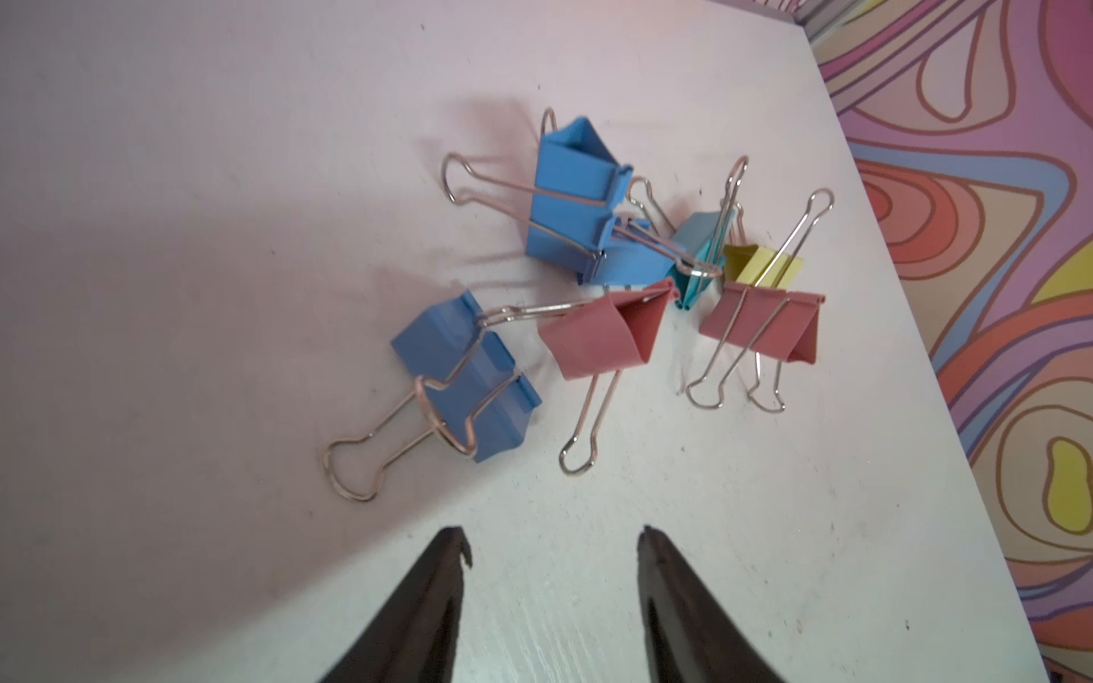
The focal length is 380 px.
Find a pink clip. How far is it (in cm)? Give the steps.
Position in the image: (605, 337)
Opposite edges: (548, 346), (661, 320)
Span in pixels = √((661 − 548)² + (346 − 320)²) = 116 px
Actual span ≈ 4.1 cm
Distance = focal length × actual span ÷ span in pixels = 380 × 4.1 ÷ 116 = 13.4 cm
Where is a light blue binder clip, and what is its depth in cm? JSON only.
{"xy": [578, 238], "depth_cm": 15.3}
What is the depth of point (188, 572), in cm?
10.1
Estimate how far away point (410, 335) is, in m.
0.13
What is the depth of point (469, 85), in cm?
17.7
